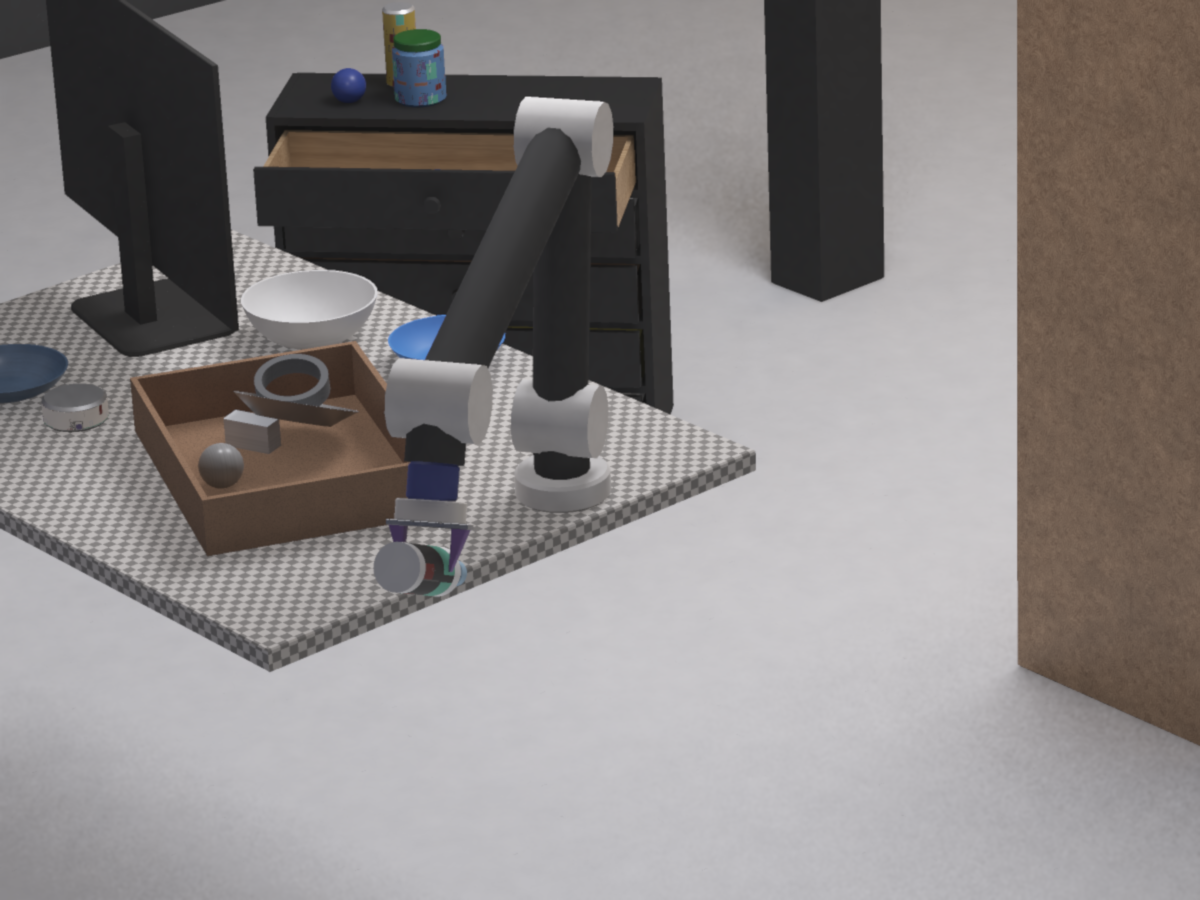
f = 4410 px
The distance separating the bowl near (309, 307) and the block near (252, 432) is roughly forty-four centimetres.
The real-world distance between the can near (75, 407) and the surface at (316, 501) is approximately forty-seven centimetres.
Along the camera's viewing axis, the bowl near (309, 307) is five hundred ninety-eight centimetres out.
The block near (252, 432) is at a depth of five hundred fifty-nine centimetres.
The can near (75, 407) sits five hundred sixty-seven centimetres from the camera.
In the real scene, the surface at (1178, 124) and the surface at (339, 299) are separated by one hundred sixteen centimetres, point to point.
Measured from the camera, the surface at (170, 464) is five hundred forty-seven centimetres away.
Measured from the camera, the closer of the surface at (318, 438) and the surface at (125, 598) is the surface at (318, 438).
